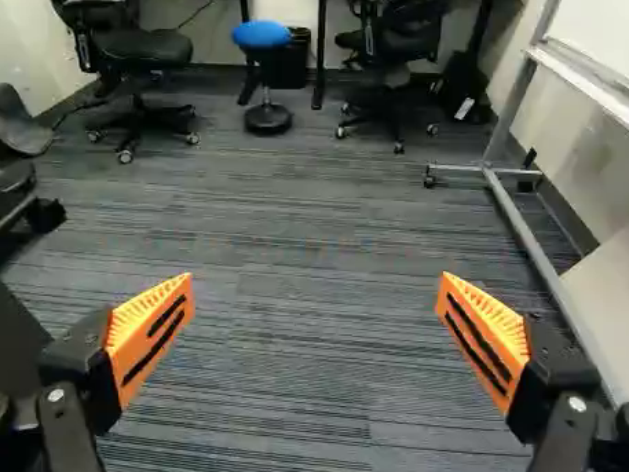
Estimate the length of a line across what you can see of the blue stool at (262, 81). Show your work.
Real size ~ 60.8 cm
Opposite edges: (261, 21), (263, 133)
Apparent size = sqrt((263 - 261)**2 + (133 - 21)**2) = 112 px
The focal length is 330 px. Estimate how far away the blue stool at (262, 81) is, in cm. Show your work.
Distance = focal length * real size / apparent size = 330 * 60.8 / 112 = 179.1 cm
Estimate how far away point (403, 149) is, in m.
1.968
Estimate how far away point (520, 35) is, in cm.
189.9
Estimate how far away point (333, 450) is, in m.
0.839
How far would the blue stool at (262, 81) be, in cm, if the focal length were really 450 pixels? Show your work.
Distance = focal length * real size / apparent size = 450 * 60.8 / 112 = 244.3 cm
